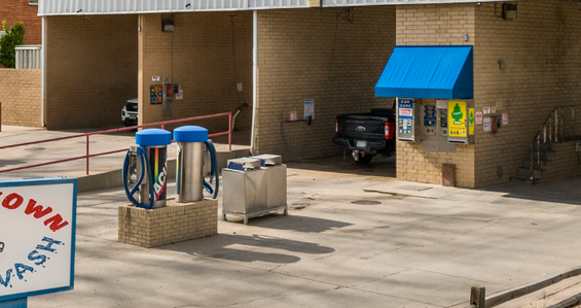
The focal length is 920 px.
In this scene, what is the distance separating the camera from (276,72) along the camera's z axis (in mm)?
24867

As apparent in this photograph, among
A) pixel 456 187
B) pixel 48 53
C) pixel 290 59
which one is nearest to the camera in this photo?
pixel 456 187

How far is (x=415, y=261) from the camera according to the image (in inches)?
524

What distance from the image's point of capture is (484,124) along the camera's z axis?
66.1ft

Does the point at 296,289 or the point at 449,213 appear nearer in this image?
the point at 296,289

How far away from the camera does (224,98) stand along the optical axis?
3115 cm

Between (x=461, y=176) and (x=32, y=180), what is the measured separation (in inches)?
596

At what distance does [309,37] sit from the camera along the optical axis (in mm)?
25862

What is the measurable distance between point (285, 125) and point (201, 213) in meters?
10.7

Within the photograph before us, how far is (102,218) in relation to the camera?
16778mm

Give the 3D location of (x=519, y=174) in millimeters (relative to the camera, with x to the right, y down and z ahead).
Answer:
(5373, 481, 21351)

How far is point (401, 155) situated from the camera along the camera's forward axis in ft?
70.7

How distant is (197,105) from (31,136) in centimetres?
529

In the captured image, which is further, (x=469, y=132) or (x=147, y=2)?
(x=147, y=2)

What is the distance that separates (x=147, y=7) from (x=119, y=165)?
21.7ft

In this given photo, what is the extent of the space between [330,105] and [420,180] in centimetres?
640

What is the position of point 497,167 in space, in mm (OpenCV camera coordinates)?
(4720, 304, 20837)

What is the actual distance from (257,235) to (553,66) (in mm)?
10595

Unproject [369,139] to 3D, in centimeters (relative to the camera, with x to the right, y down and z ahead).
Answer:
(204, -37, 2369)

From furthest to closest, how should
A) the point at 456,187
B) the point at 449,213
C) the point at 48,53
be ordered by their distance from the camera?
the point at 48,53 → the point at 456,187 → the point at 449,213

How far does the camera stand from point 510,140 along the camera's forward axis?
832 inches

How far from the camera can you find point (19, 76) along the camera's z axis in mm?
32926

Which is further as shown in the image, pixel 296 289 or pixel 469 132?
pixel 469 132
